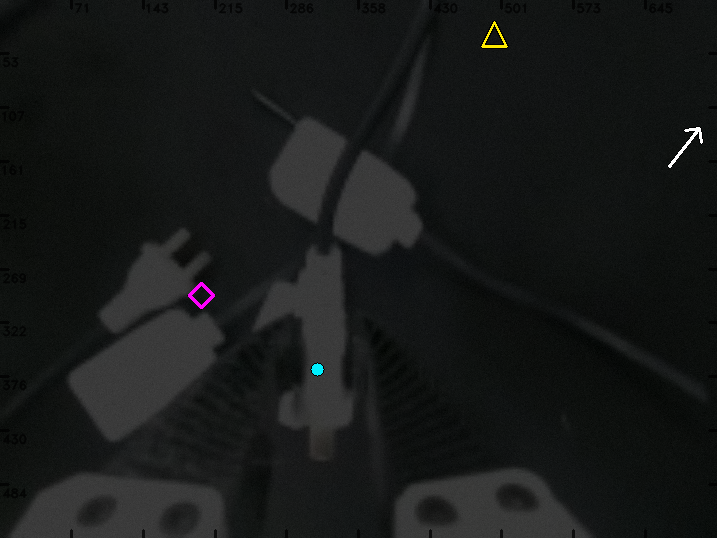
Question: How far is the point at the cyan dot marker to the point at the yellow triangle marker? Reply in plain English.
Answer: roughly 16.9 centimetres

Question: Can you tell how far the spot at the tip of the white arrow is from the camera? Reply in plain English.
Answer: It's about 21.5 centimetres away.

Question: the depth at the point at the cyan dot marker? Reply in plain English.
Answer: That's 12.4 centimetres.

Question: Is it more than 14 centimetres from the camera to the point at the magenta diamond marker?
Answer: Yes

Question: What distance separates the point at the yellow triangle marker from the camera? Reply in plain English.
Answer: That's 21.7 centimetres.

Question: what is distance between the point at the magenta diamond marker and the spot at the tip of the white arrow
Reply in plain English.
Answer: About 22.2 centimetres.

